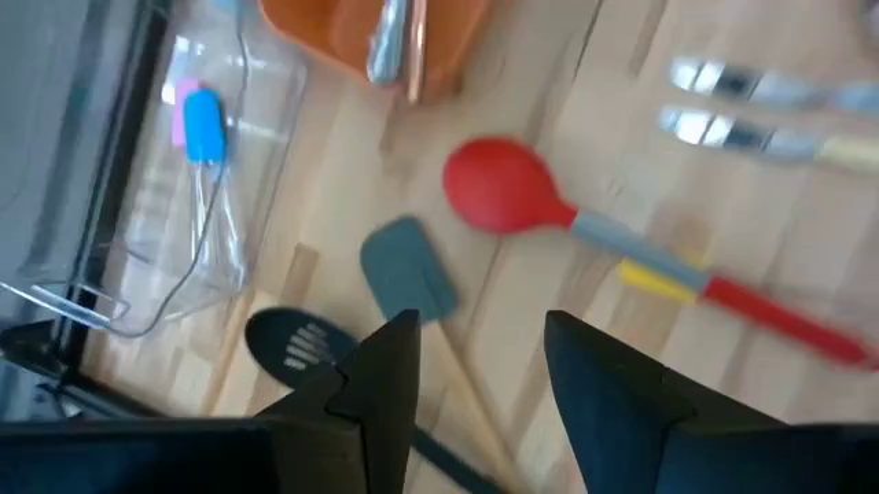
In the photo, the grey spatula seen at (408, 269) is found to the left of the gripper.
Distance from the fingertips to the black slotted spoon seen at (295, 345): three hundred millimetres.
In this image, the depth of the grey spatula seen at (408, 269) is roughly three hundred sixty millimetres.
